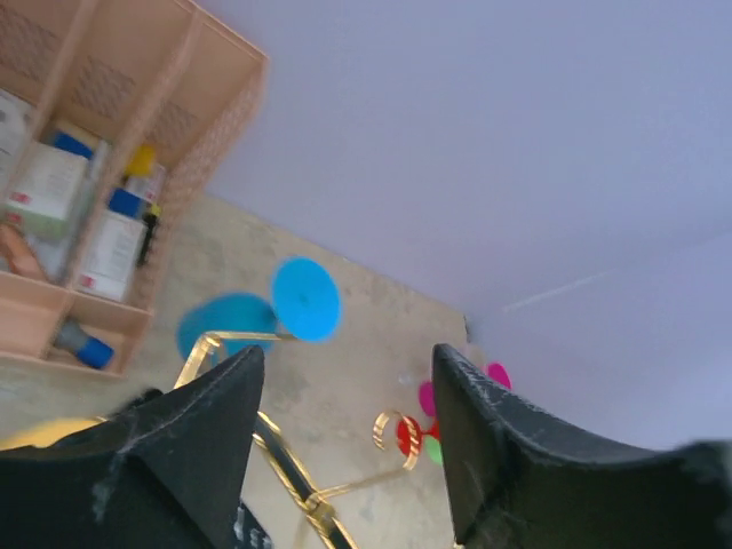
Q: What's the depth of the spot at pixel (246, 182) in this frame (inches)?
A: That's 27.4 inches.
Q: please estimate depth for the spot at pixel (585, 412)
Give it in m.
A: Close to 0.903 metres.
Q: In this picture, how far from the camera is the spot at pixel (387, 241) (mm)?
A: Approximately 856 millimetres.
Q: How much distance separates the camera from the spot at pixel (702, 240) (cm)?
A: The spot at pixel (702, 240) sits about 85.8 centimetres away.
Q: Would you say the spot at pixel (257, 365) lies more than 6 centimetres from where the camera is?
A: Yes.
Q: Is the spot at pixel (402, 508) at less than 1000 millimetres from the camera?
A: Yes.
